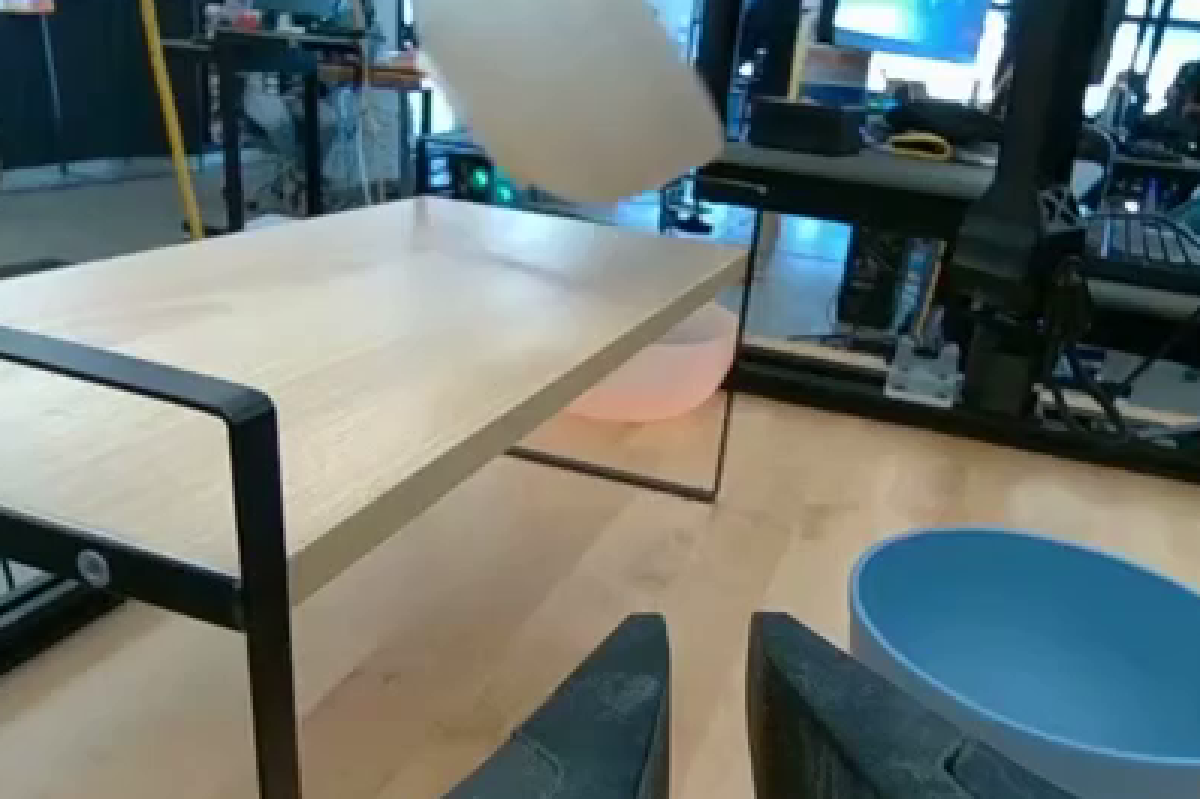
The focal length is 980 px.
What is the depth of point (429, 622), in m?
0.451
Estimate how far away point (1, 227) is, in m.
4.175
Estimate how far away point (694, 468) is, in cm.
63.8
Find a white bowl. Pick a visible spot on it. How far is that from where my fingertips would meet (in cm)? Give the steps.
Where the fingertips would meet: pixel (716, 673), depth ~ 11.0 cm
White bowl: pixel (556, 70), depth ~ 37.3 cm
Ahead = object depth - fingertip depth = 37.3 - 11.0 = 26.3 cm
Right of the fingertips ~ -3.7 cm
Down from the fingertips ~ -18.4 cm
Distance = sqrt(ahead**2 + right**2 + down**2) = sqrt(26.3**2 + (-3.7)**2 + (-18.4)**2) = 32.3 cm
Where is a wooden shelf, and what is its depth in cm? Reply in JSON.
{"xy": [257, 330], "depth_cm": 33.1}
